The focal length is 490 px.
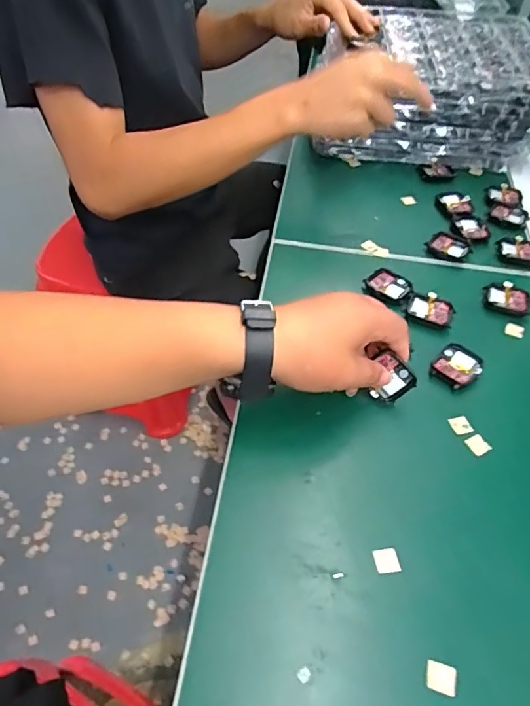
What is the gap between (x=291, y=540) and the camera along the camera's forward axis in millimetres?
348

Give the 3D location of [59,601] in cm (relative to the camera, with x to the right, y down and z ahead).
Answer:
(-41.0, 49.8, 95.1)

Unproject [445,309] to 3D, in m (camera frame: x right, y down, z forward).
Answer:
(0.180, -0.042, 0.500)

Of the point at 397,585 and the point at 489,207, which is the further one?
the point at 489,207

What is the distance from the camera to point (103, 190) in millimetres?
556

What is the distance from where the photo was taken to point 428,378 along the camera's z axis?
0.449m

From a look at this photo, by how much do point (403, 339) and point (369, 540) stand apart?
15.5 centimetres

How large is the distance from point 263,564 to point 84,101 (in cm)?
49.4

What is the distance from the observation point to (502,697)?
0.295m

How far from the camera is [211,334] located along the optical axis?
33.7 cm

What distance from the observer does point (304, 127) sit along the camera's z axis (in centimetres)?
55.1

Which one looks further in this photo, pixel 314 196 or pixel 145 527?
pixel 145 527

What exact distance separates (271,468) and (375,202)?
40.2 cm

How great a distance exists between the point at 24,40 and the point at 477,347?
54.4cm

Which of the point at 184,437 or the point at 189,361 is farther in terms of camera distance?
the point at 184,437

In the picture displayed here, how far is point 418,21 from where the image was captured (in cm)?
74.3

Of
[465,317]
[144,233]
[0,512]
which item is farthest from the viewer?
[0,512]

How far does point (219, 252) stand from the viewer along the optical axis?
806 mm

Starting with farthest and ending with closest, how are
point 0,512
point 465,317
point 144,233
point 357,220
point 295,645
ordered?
point 0,512, point 144,233, point 357,220, point 465,317, point 295,645

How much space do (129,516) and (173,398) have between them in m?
0.316

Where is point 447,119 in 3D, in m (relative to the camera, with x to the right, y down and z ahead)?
(0.229, -0.293, 0.638)

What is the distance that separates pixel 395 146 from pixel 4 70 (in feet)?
1.556

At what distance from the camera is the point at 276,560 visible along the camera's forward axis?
34.0 centimetres
